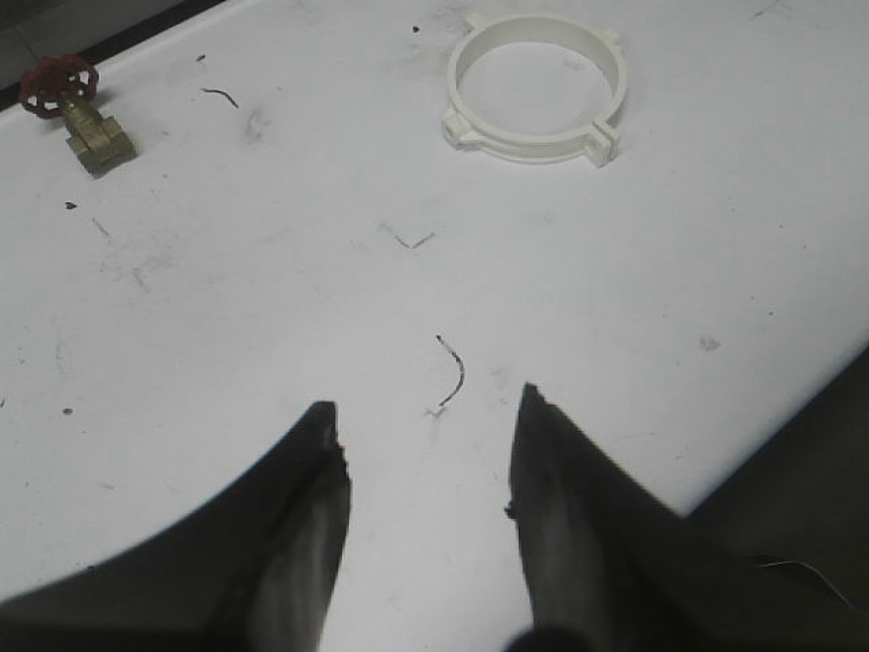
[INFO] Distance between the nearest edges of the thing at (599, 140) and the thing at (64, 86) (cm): 20.6cm
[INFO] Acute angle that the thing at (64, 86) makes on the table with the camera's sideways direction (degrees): 46 deg
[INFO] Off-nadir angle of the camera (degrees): 27 deg
